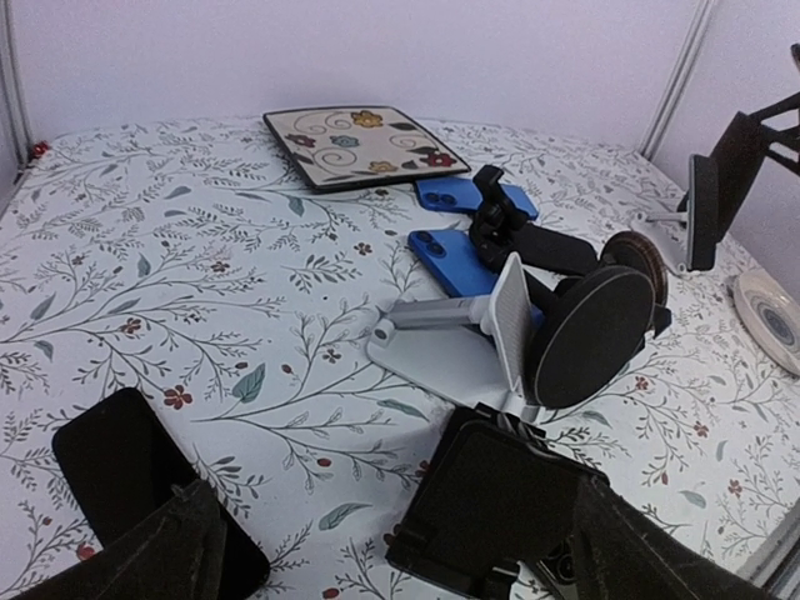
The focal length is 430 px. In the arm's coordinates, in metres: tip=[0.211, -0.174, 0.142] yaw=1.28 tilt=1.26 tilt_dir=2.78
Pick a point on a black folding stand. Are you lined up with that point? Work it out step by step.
Black folding stand: at (494, 500)
Going straight down, the gripper lands at: (344, 580)
Error right in the image ≈ 0.057 m
Error up in the image ≈ 0.026 m
Image right, in the arm's axes = (cos(yaw), sin(yaw)) = (cos(1.28), sin(1.28)) = (0.287, 0.958)
Image up, in the arm's axes = (-sin(yaw), cos(yaw)) = (-0.958, 0.287)
Move = error right * image right + error up * image up = 0.057 * (0.287, 0.958) + 0.026 * (-0.958, 0.287) = (-0.009, 0.062) m
Target = tip + move = (0.211, -0.174) + (-0.009, 0.062) = (0.202, -0.112) m
Length of the move = sqrt((-0.009)^2 + 0.062^2) = 0.063 m
Lined up (within 0.02 m)? 0.063 >= 0.02, so no
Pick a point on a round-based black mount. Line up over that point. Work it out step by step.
Round-based black mount: at (594, 336)
Going straight down, the gripper lands at: (344, 580)
Error right in the image ≈ 0.146 m
Error up in the image ≈ 0.134 m
Image right, in the arm's axes = (cos(yaw), sin(yaw)) = (cos(1.28), sin(1.28)) = (0.287, 0.958)
Image up, in the arm's axes = (-sin(yaw), cos(yaw)) = (-0.958, 0.287)
Move = error right * image right + error up * image up = 0.146 * (0.287, 0.958) + 0.134 * (-0.958, 0.287) = (-0.086, 0.178) m
Target = tip + move = (0.211, -0.174) + (-0.086, 0.178) = (0.125, 0.004) m
Length of the move = sqrt((-0.086)^2 + 0.178^2) = 0.198 m
Lined up to begin with (within 0.02 m)? 0.198 >= 0.02, so no
